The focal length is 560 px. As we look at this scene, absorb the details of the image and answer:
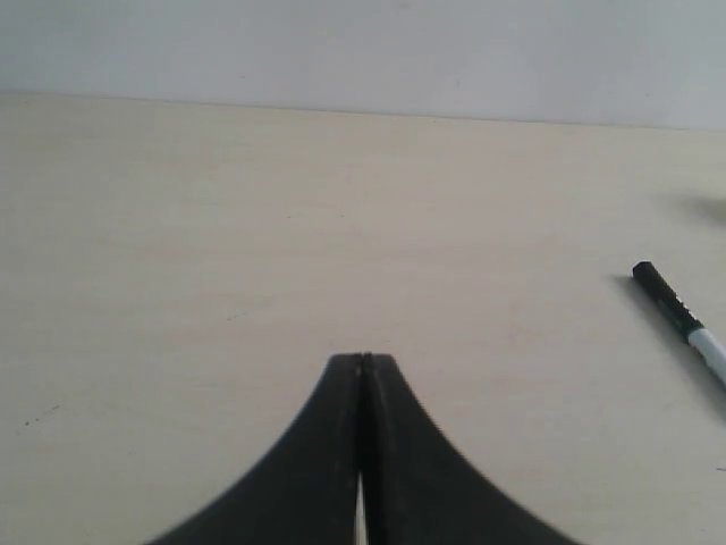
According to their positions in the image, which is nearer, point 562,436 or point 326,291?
point 562,436

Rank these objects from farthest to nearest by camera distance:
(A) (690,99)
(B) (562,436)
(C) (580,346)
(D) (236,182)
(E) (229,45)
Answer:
(A) (690,99), (E) (229,45), (D) (236,182), (C) (580,346), (B) (562,436)

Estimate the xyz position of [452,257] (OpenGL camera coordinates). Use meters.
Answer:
(0.074, -0.008, -0.453)

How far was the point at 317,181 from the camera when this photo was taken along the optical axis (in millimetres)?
533

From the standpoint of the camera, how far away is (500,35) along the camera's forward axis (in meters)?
0.624

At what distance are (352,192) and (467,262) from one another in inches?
5.33

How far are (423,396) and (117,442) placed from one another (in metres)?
0.170

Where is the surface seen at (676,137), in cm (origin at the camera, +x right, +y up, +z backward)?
(39.4, 13.7, -70.5)

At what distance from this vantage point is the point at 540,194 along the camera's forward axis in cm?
55.2

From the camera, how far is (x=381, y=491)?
0.072 m

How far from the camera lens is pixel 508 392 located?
1.131 ft

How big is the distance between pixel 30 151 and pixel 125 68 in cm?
14.8

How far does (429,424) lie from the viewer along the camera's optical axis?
0.291 feet

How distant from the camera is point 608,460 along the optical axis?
313mm

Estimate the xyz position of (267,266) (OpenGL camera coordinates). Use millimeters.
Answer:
(-71, -14, -421)

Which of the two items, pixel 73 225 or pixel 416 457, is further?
pixel 73 225

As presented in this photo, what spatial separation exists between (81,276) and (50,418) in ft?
0.393

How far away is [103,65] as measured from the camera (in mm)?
611

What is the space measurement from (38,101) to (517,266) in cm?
53.1

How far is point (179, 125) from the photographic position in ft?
1.971

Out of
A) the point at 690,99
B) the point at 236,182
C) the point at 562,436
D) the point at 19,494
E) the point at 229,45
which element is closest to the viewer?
the point at 19,494

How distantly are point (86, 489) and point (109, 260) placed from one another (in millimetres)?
181

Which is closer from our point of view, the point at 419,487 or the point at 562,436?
the point at 419,487
